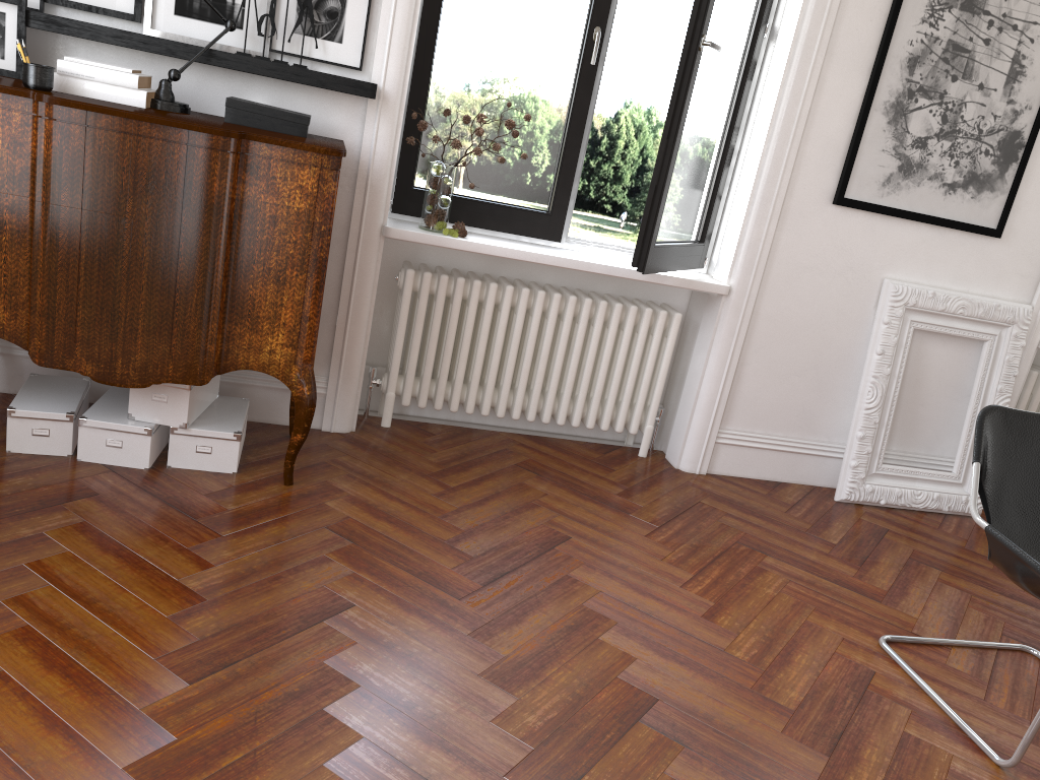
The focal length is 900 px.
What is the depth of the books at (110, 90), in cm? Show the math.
Opposite edges: (53, 82), (151, 99)
True size ~ 32.8 cm
Size in the image = sqrt((151 - 53)**2 + (99 - 82)**2) = 99 px
Distance from the camera = focal length * true size / size in the image = 900 * 32.8 / 99 = 298.2 cm
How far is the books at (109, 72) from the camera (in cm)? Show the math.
Opposite edges: (56, 64), (151, 82)
True size ~ 31.9 cm
Size in the image = sqrt((151 - 56)**2 + (82 - 64)**2) = 97 px
Distance from the camera = focal length * true size / size in the image = 900 * 31.9 / 97 = 296.0 cm
